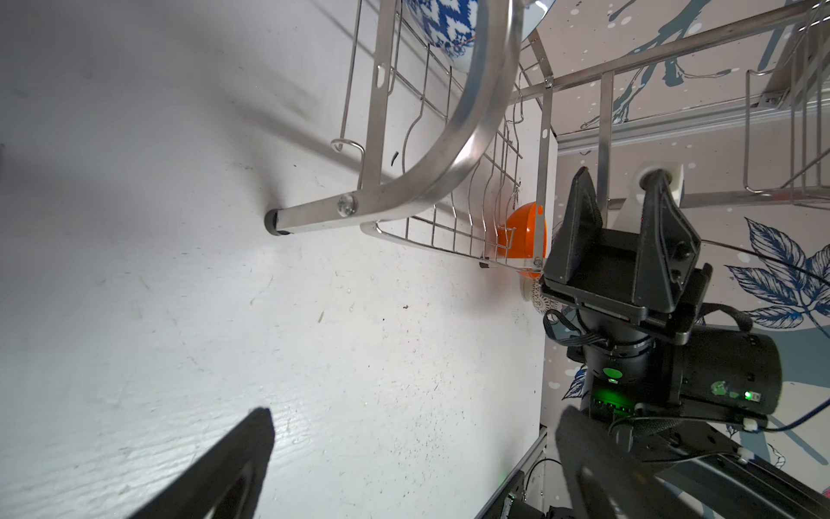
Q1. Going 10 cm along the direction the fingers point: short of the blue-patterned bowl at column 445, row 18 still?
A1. Yes.

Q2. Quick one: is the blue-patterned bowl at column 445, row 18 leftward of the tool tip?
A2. No.

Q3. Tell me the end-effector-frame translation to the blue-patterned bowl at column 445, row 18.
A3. Right by 2.2 cm; up by 12.9 cm; forward by 16.2 cm.

